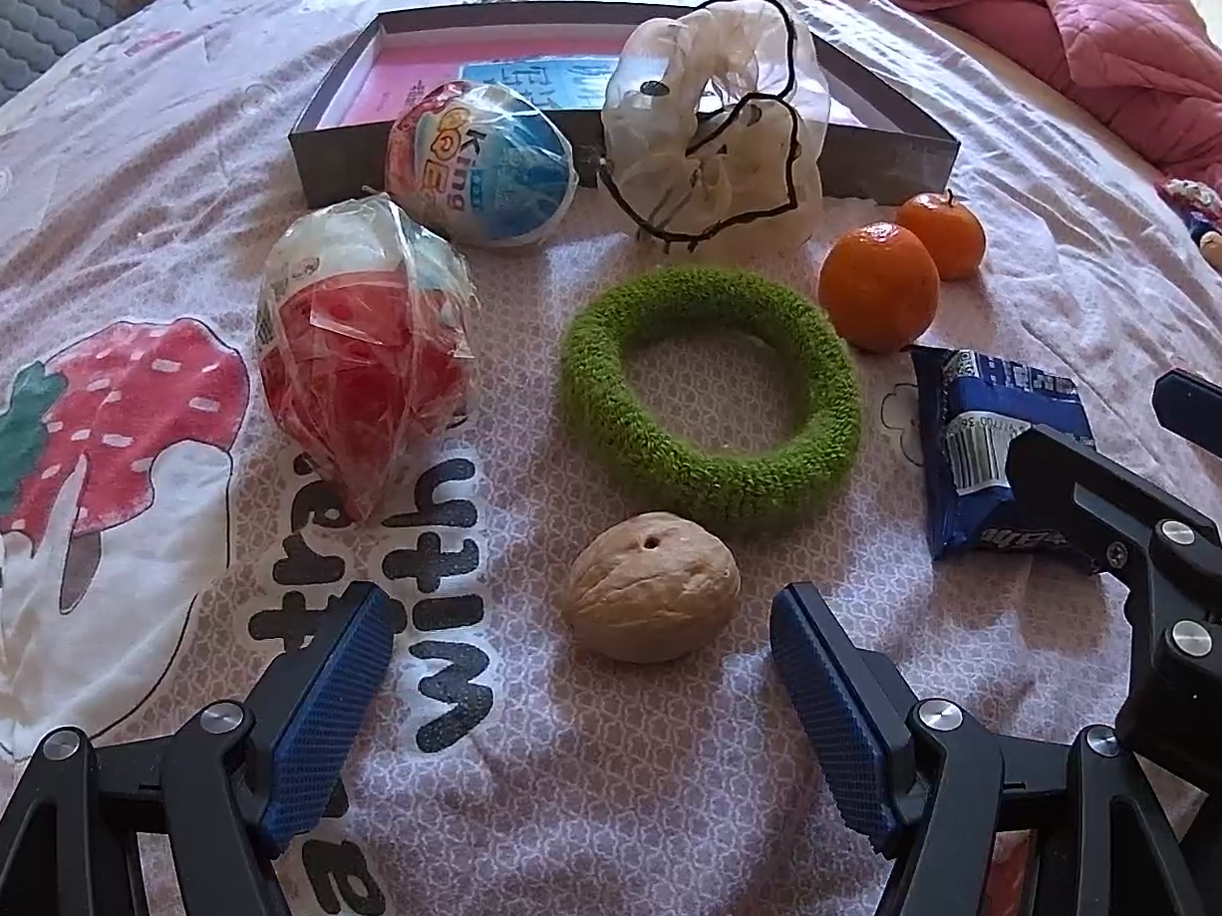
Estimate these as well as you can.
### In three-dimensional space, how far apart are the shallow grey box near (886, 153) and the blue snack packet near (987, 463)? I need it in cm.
17.4 cm

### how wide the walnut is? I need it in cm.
3.4 cm

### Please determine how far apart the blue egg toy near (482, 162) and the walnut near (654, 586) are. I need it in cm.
12.9 cm

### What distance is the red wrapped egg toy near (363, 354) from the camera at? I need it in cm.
11.2 cm

